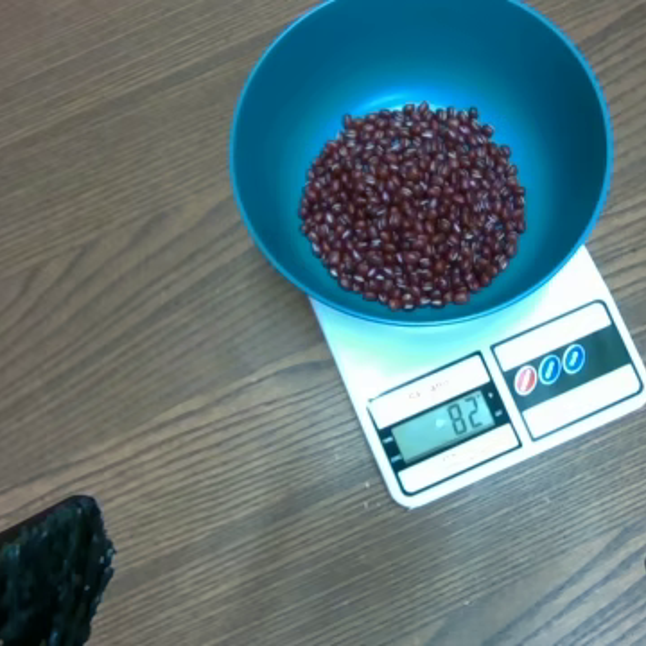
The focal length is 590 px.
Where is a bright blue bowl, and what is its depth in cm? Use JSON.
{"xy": [374, 54], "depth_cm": 30.2}
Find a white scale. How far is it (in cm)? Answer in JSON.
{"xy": [476, 392], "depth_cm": 31.3}
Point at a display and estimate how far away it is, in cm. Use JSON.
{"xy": [456, 420], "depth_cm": 31.1}
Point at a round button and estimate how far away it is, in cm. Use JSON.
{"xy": [573, 356], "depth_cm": 31.6}
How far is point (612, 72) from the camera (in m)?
0.375
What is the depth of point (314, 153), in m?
0.317
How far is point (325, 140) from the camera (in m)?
0.319
